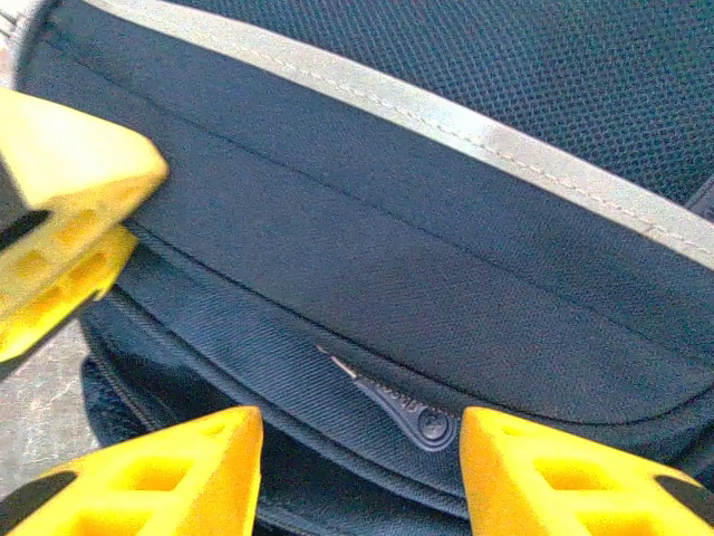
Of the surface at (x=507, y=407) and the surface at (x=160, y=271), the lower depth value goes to the surface at (x=507, y=407).
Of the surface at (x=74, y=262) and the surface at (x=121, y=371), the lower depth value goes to the surface at (x=74, y=262).
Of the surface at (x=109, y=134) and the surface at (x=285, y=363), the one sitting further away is the surface at (x=285, y=363).
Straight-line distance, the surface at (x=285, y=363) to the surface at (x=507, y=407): 0.067m.
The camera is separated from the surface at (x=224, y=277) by 0.127m.
